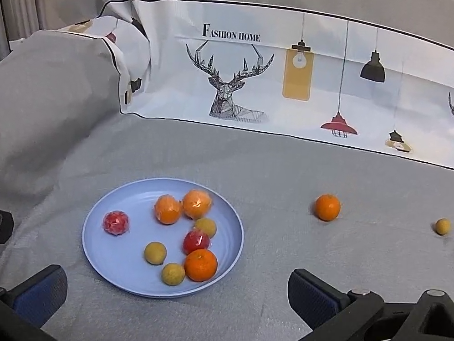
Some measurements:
[request] Turn this picture through a half turn: is the blue plate @ [117, 257] then on the left or right of it?
[reply] right
[request] If the yellow-green fruit @ [155, 253] were pushed directly away from the centre of the photo, which way would it move in the image, left or right?
[reply] left
